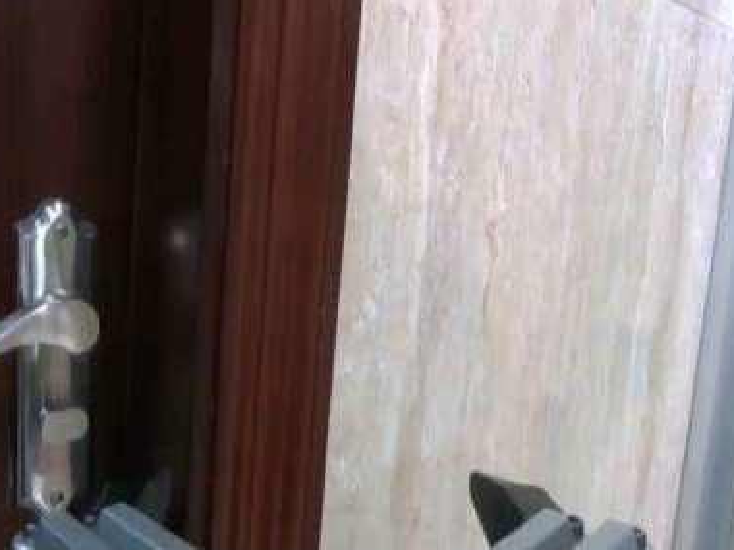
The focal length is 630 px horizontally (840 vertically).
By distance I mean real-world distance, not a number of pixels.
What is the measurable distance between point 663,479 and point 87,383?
0.566 m

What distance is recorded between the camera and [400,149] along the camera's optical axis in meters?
0.395

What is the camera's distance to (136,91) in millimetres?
378

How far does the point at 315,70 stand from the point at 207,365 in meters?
0.130

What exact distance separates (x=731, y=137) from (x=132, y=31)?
0.596 meters

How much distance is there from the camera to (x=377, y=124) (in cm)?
38.1

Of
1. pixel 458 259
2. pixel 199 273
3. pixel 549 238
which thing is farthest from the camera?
pixel 549 238

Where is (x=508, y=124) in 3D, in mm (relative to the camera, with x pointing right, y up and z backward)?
(97, 79, -457)

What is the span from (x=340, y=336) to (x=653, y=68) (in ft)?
1.192

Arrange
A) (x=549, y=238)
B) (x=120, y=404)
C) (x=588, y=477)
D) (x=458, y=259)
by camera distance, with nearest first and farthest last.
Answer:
(x=120, y=404) < (x=458, y=259) < (x=549, y=238) < (x=588, y=477)

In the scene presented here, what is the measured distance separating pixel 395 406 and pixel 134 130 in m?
0.214

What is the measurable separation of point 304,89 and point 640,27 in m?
0.356

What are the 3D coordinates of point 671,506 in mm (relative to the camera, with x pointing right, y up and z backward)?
(309, -179, -688)

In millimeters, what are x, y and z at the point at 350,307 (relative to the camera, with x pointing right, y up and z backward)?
(-11, -15, -384)

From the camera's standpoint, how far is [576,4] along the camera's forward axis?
493 millimetres

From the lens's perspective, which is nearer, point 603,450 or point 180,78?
point 180,78

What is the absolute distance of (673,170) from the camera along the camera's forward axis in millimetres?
617

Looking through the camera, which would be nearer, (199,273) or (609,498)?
(199,273)

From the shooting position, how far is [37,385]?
347mm

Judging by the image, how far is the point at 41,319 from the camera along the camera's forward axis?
312mm

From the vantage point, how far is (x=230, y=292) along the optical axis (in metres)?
0.321

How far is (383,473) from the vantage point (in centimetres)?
42.0

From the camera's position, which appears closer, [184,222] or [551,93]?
[184,222]
